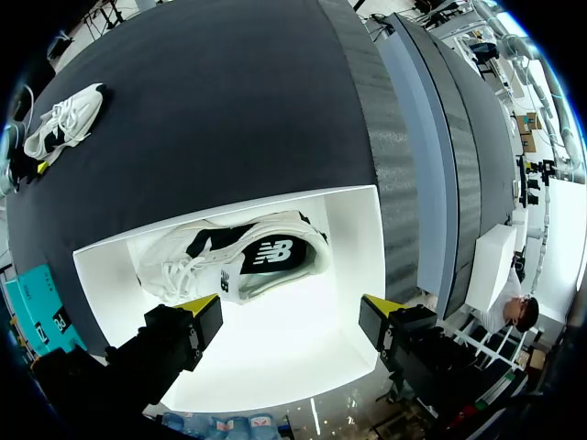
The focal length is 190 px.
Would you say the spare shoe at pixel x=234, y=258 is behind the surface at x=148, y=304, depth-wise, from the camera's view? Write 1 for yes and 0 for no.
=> 0
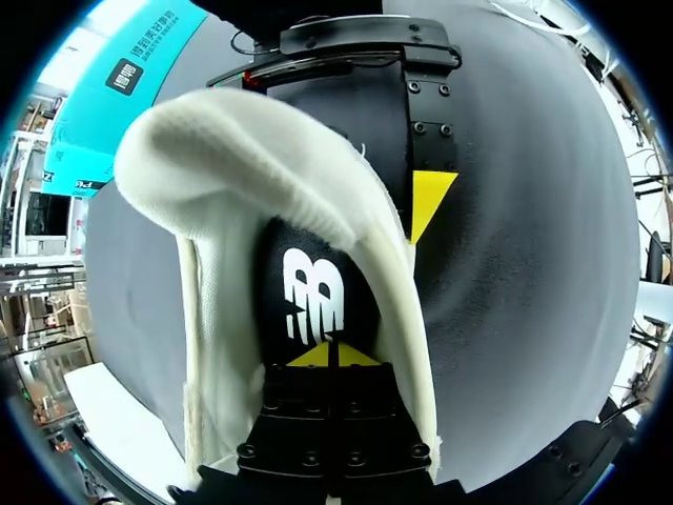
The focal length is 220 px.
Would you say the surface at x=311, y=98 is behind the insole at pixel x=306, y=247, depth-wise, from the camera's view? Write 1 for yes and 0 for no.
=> 1
